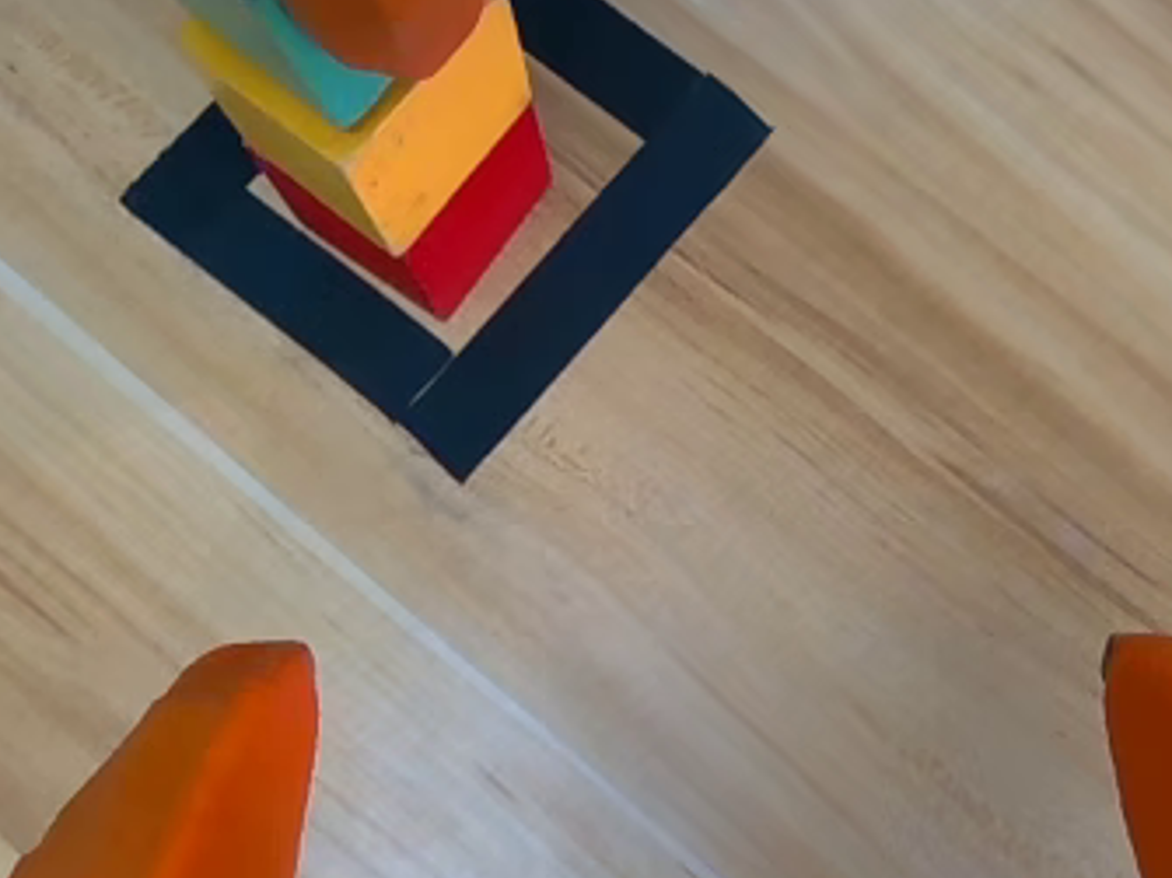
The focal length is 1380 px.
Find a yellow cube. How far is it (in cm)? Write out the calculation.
Location: (390, 169)
Edge pixels: (248, 143), (523, 111)
Apparent span = √((523 − 248)² + (143 − 111)²) = 277 px
True span ≈ 4.9 cm
Depth = focal length × true span / apparent span = 1380 × 4.9 / 277 = 24.4 cm
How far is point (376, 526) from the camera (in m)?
0.290
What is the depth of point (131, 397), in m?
0.296
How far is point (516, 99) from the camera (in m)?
0.249
